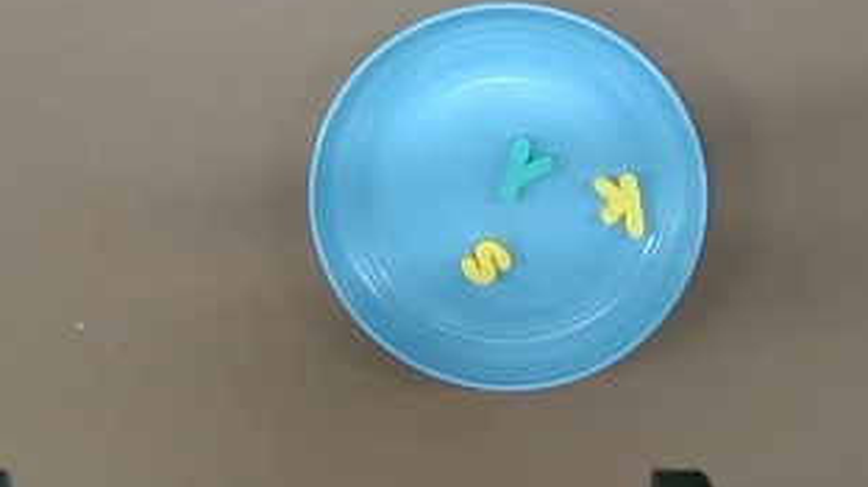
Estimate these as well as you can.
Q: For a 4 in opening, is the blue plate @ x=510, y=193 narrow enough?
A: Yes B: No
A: B: No
